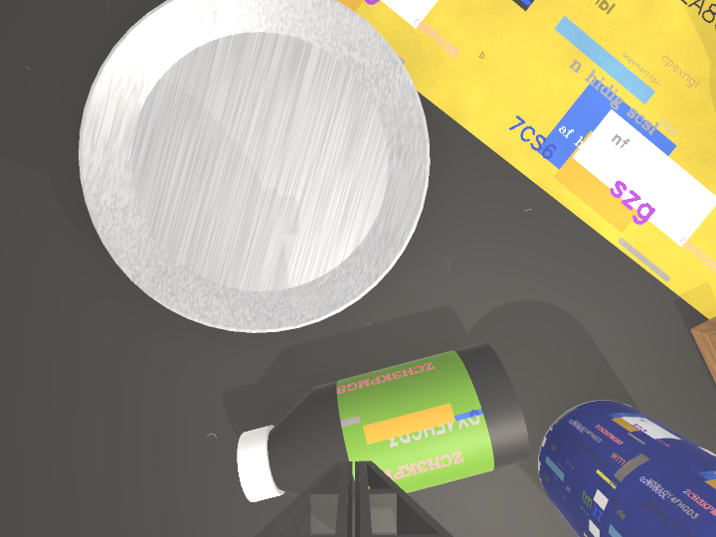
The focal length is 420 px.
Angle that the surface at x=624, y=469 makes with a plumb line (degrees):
0 degrees
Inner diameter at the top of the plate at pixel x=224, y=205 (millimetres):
163 mm
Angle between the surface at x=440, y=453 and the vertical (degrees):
83 degrees
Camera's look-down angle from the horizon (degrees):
87 degrees
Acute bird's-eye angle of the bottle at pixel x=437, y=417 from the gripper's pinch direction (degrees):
15 degrees
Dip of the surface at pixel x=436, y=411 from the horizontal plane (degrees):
29 degrees
